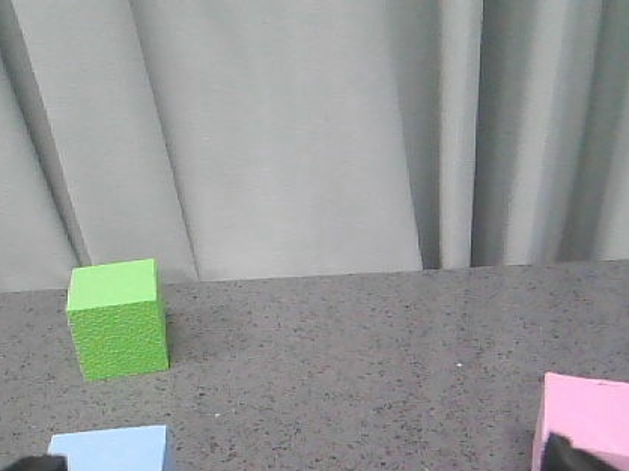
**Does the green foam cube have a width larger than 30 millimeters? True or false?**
true

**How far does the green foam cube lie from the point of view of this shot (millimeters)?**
502 millimeters

